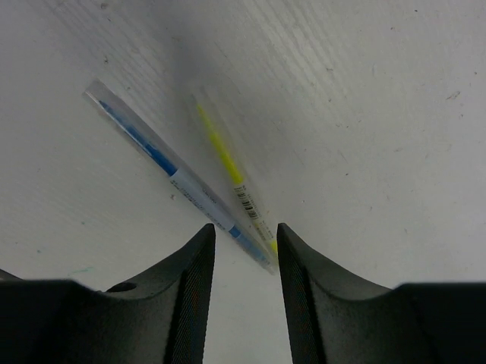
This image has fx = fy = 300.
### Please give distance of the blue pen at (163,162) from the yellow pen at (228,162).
1.3 inches

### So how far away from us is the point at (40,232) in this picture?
6.7 inches

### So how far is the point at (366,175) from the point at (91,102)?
5.9 inches

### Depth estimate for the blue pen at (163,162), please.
6.1 inches

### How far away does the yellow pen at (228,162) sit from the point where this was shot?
6.3 inches

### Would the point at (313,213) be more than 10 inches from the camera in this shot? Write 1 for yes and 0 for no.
0

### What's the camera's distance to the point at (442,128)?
6.5 inches

